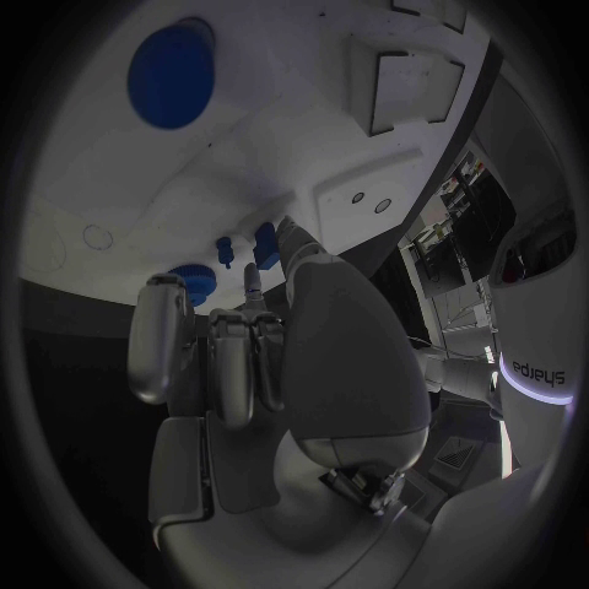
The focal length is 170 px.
- less depth (the spot at pixel 210,156 vs the spot at pixel 351,167): The spot at pixel 210,156.
- depth reading for the spot at pixel 369,206: 15.9 cm.
- distance camera to the spot at pixel 426,178: 14.4 cm.
